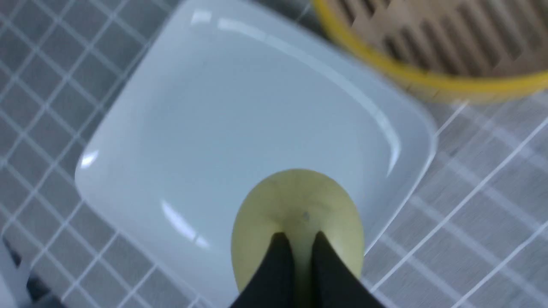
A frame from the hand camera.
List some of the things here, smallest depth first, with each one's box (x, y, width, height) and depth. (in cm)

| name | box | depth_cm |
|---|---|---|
| yellow rimmed woven basket | [312, 0, 236, 104] | 27.6 |
| white rectangular plate | [76, 0, 360, 307] | 33.5 |

